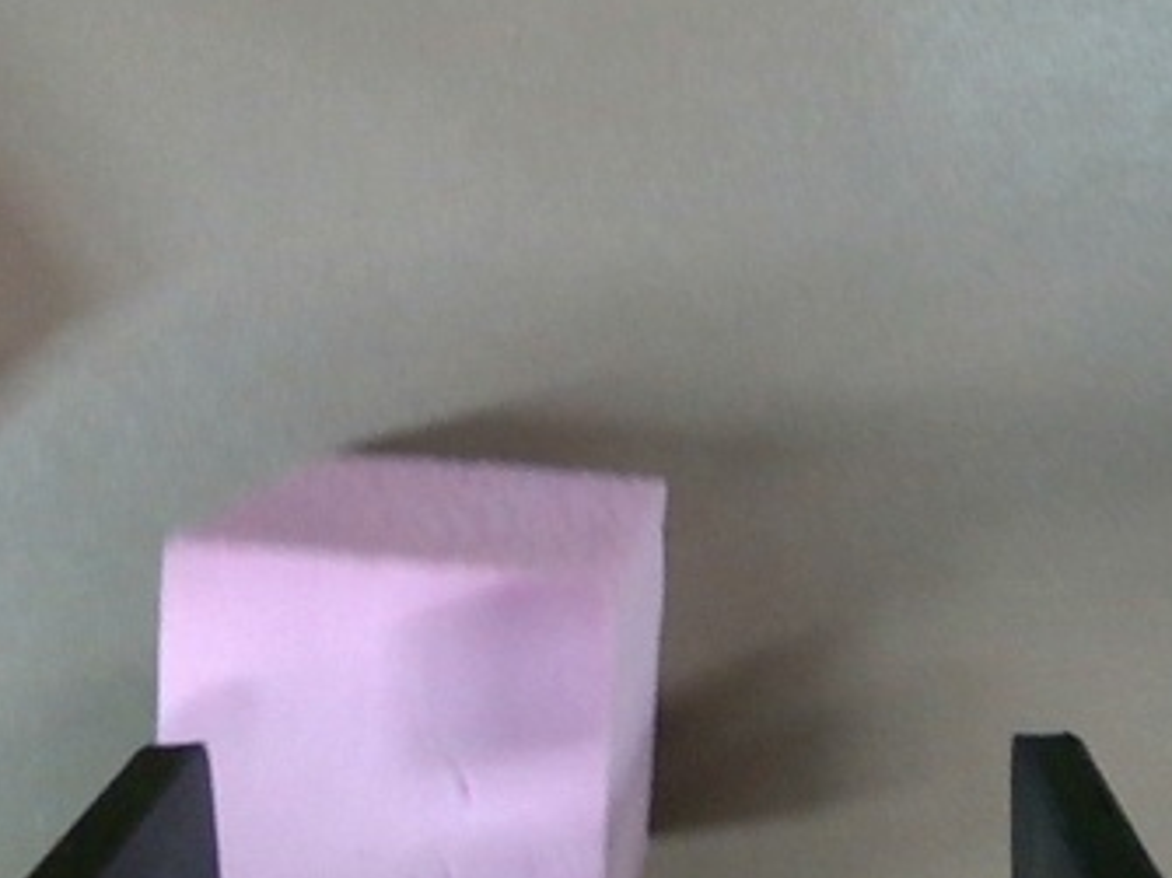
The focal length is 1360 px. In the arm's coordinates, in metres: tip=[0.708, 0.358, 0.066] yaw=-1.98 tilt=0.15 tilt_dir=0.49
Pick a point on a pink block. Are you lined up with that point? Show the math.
Pink block: pixel (407, 645)
Where the gripper would land: (651, 684)
Offset right in the image ≈ -0.029 m
Offset up in the image ≈ 0.010 m
Image right, in the arm's axes = (cos(yaw), sin(yaw)) = (cos(-1.98), sin(-1.98)) = (-0.398, -0.917)
Image up, in the arm's axes = (-sin(yaw), cos(yaw)) = (0.917, -0.398)
Move = offset right · image right + offset up · image up = -0.029 · (-0.398, -0.917) + 0.010 · (0.917, -0.398) = (0.021, 0.023) m
Target = tip + move = (0.708, 0.358) + (0.021, 0.023) = (0.729, 0.381) m
Length of the move = √(0.021² + 0.023²) = 0.031 m
Lined up (within 0.02 m)? 0.031 ≥ 0.02, so no
